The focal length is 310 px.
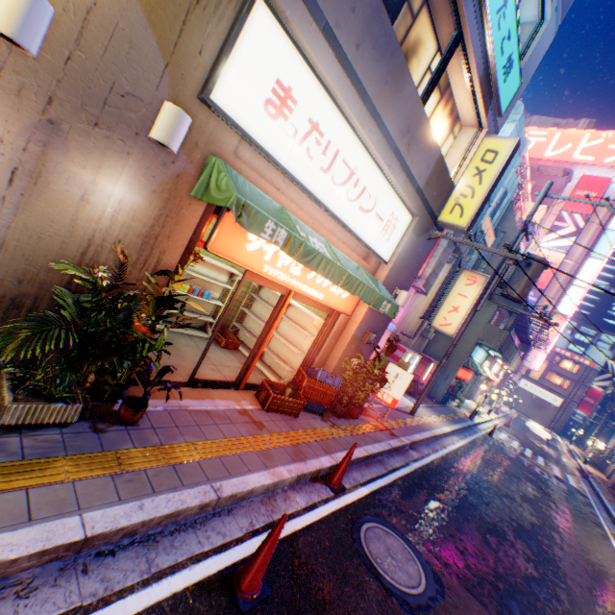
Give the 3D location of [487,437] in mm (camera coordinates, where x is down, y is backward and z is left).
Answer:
(7132, -16844, -9869)

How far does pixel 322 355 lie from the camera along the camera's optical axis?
312 inches

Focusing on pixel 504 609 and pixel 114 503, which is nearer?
pixel 114 503

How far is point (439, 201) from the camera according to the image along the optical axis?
7996 millimetres

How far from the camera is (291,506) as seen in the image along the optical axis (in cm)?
438

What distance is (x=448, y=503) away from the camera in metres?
7.04

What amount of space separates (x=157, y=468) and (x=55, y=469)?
0.97 meters

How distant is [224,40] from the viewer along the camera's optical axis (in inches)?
142

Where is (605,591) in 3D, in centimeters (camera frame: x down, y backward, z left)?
(639, -692, -672)

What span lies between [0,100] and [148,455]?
3.79 metres

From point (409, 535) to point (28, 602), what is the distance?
5.07 meters

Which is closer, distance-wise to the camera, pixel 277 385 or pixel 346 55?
pixel 346 55

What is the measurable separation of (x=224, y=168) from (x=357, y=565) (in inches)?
210

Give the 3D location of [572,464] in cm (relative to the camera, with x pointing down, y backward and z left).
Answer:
(1245, -2436, -2097)

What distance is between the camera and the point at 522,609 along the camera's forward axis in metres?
4.87

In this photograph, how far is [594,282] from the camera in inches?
2867

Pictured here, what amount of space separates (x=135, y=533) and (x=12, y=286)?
111 inches

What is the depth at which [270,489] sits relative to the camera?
14.5ft

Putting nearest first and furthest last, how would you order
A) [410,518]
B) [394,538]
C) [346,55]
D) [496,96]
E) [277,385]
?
1. [346,55]
2. [394,538]
3. [410,518]
4. [277,385]
5. [496,96]

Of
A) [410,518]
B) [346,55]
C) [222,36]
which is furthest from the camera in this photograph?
[410,518]

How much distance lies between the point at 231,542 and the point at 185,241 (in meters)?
3.74

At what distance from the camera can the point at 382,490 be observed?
6094mm

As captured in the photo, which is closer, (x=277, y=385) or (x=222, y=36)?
(x=222, y=36)
